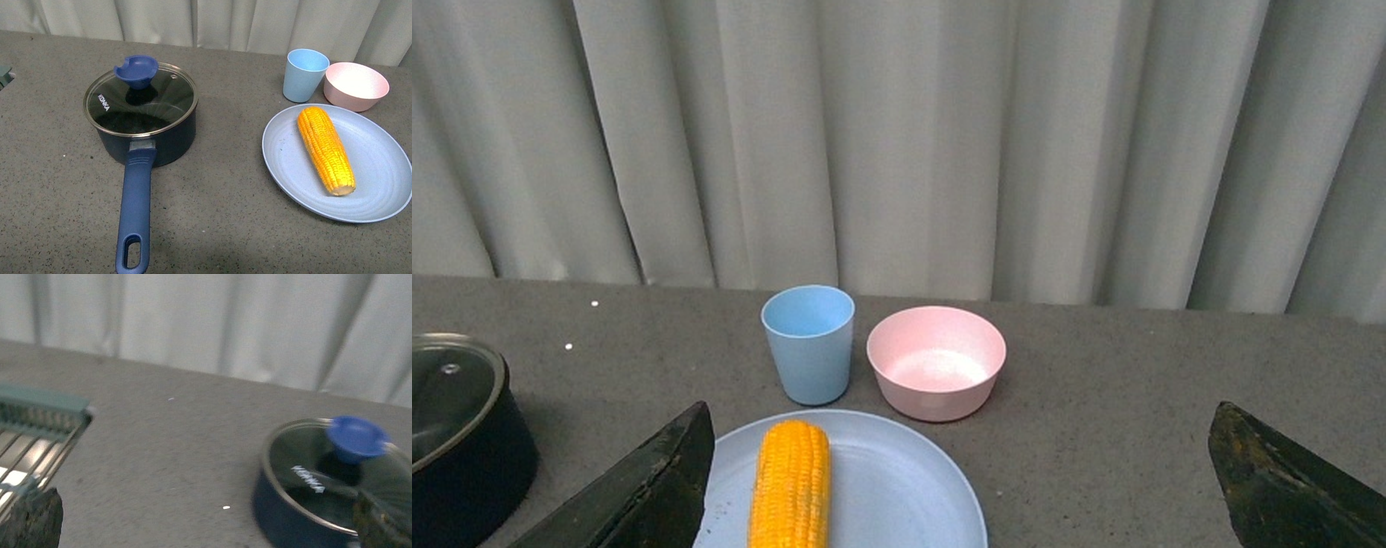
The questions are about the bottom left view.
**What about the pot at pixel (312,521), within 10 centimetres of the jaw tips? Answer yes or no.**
No.

